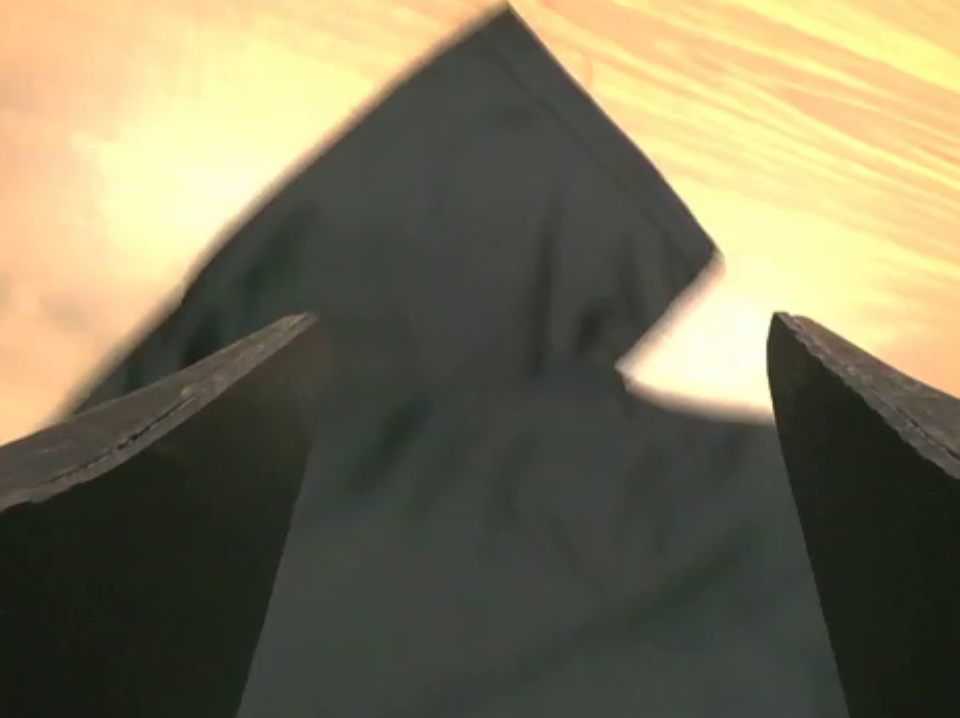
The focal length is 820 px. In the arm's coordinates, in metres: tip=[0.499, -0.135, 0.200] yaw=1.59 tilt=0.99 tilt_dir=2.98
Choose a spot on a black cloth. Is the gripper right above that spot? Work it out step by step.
Black cloth: pixel (527, 548)
Spot straight below the gripper: (443, 316)
Error right in the image ≈ 0.034 m
Error up in the image ≈ -0.094 m
Image right, in the arm's axes = (cos(yaw), sin(yaw)) = (cos(1.59), sin(1.59)) = (-0.019, 1.000)
Image up, in the arm's axes = (-sin(yaw), cos(yaw)) = (-1.000, -0.019)
Move = error right × image right + error up × image up = 0.034 × (-0.019, 1.000) + (-0.094) × (-1.000, -0.019) = (0.093, 0.036) m
Target = tip + move = (0.499, -0.135) + (0.093, 0.036) = (0.592, -0.099) m
Distance to move = √(0.093² + 0.036²) = 0.100 m
Lined up (within 0.02 m)? 0.100 ≥ 0.02, so no
